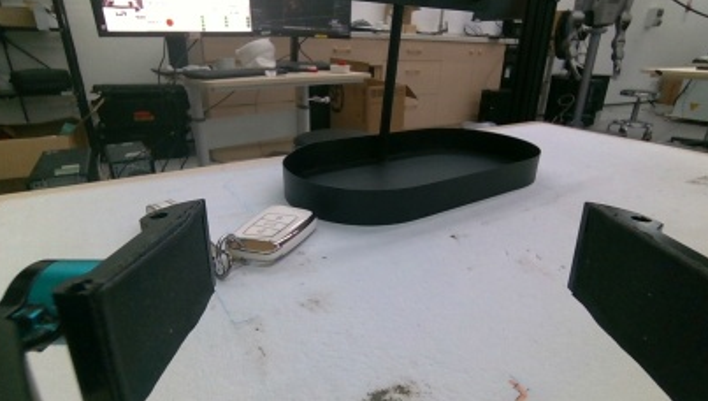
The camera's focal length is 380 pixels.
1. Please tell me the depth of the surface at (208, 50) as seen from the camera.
224.4 centimetres.
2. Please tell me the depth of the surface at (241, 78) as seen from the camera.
143.0 centimetres.
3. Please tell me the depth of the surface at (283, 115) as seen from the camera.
201.8 centimetres.
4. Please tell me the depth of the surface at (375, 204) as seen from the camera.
29.5 centimetres.
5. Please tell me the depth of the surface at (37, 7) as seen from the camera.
212.3 centimetres.
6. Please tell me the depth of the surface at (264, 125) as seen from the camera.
198.2 centimetres.
